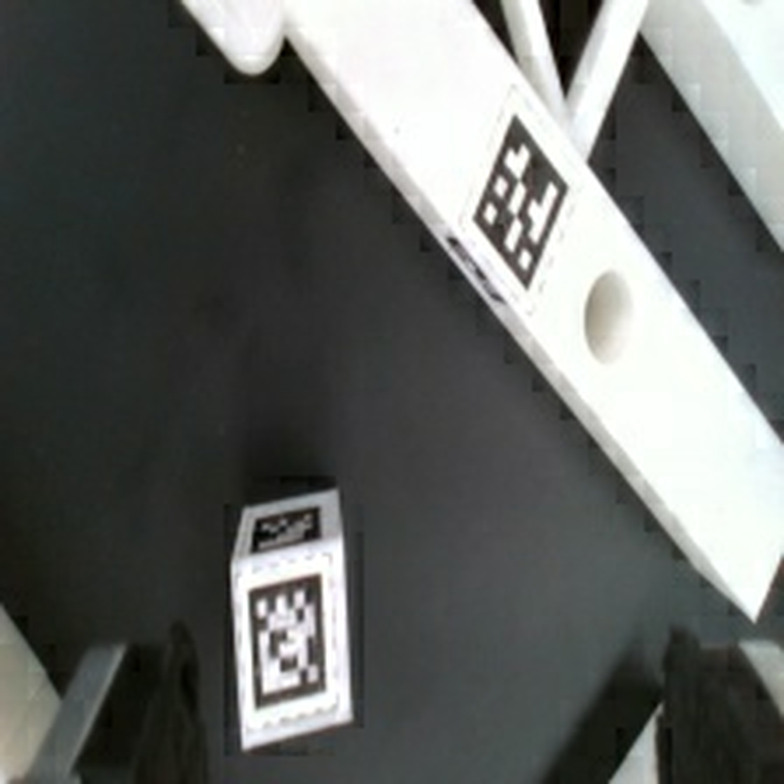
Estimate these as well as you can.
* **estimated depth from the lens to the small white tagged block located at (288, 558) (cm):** 15.1
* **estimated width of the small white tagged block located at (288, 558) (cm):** 2.9
